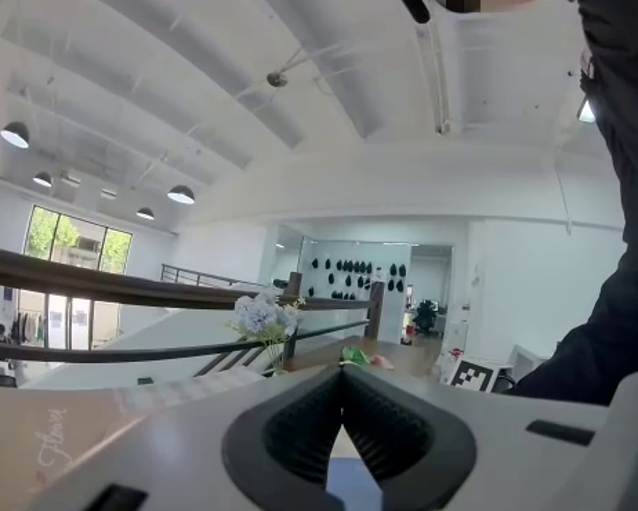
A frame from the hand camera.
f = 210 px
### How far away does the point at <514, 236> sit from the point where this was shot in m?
The camera is 1.81 metres from the point at <514, 236>.

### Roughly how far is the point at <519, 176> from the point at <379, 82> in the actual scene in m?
Close to 2.08 metres.

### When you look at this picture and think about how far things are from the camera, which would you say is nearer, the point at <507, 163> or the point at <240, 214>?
The point at <507, 163>, by the look of it.

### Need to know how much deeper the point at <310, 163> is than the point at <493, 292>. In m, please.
Depth difference is 1.73 metres.

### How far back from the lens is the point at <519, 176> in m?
Approximately 1.80 metres.

